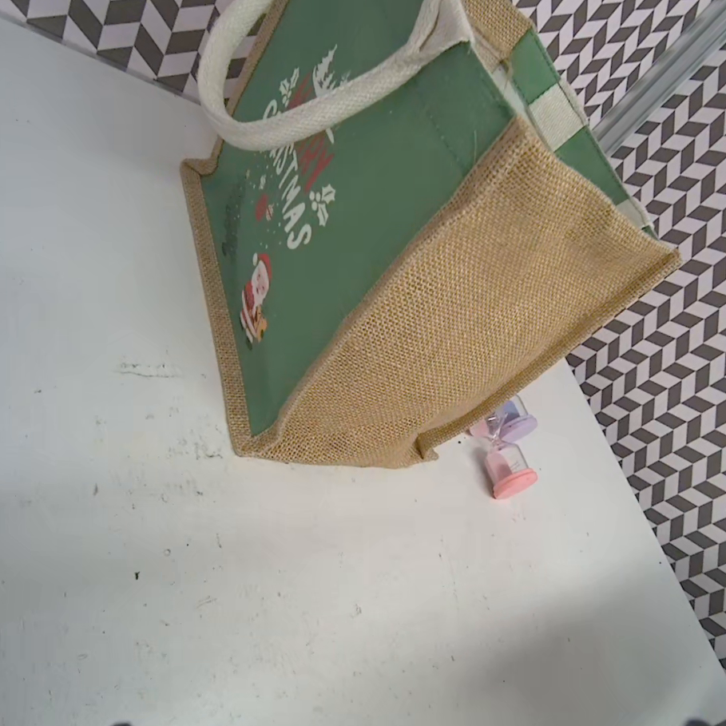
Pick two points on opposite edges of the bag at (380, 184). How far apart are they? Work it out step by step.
Physical size ≈ 31.0 cm
Endpoints: (210, 317), (548, 55)
Apparent size = √((548 − 210)² + (317 − 55)²) = 428 px
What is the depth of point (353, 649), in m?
0.328
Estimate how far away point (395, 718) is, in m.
0.324
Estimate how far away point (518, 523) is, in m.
0.500
